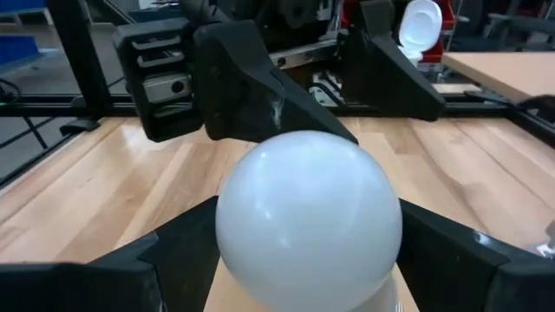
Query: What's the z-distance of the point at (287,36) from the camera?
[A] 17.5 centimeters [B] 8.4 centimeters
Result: [A]
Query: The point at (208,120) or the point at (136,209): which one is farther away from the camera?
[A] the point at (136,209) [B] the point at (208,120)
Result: [A]
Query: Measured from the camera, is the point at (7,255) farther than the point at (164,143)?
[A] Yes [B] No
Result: [B]
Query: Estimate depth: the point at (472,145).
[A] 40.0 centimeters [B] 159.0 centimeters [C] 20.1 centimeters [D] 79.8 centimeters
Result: [A]
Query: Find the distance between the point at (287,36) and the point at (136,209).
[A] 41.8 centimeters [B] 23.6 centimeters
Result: [B]
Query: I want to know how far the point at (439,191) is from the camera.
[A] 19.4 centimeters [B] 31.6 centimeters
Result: [B]
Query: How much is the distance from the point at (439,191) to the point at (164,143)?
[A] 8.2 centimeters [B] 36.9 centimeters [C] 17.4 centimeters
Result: [B]
